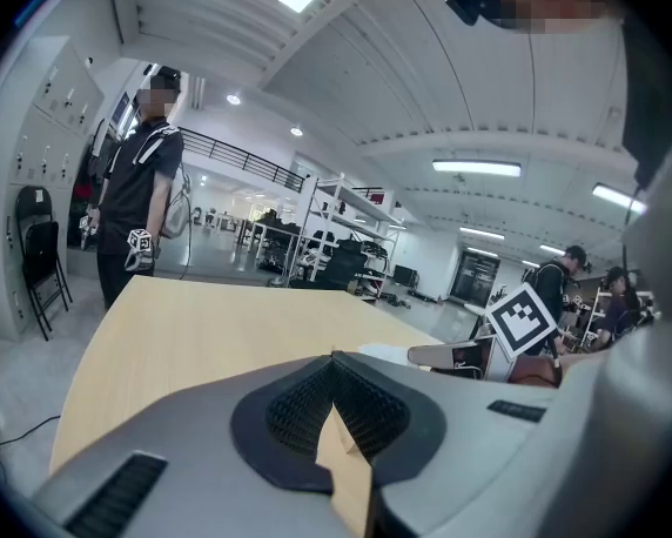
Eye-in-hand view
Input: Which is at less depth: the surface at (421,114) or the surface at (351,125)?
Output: surface at (421,114)
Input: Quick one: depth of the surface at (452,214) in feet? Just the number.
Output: 14.3
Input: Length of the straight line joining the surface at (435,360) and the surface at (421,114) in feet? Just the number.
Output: 8.5
